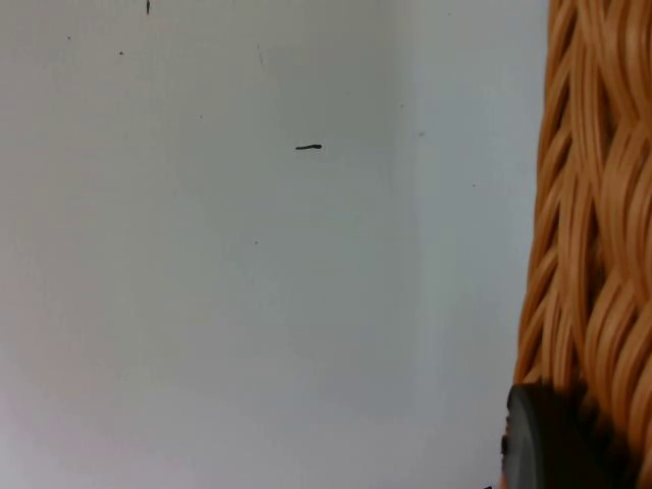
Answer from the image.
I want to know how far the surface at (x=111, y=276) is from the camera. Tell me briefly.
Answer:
11.6 in from the camera.
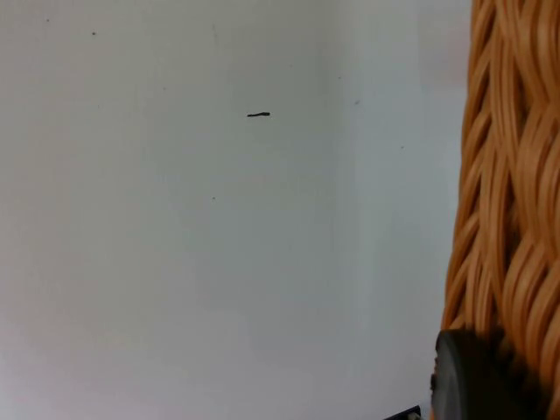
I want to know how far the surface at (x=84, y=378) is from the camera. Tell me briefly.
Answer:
12.1 in from the camera.
